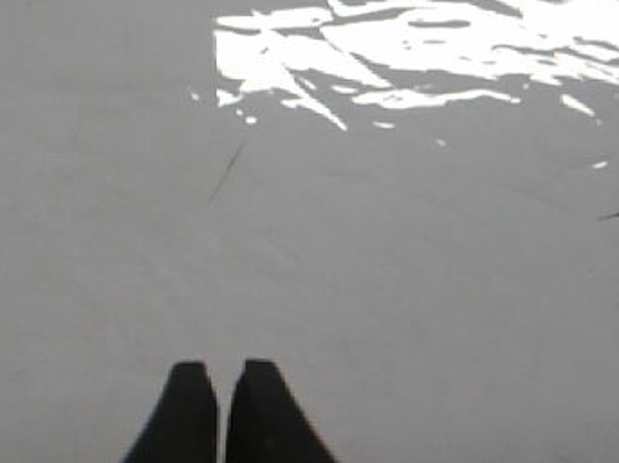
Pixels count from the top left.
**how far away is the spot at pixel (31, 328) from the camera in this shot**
19.5 centimetres

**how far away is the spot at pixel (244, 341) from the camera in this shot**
19.9 centimetres

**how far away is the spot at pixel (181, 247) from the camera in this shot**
20.4 centimetres

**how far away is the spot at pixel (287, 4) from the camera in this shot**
22.6 centimetres

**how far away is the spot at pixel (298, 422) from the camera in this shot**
9.8 centimetres

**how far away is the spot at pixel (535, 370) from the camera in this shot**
19.9 centimetres

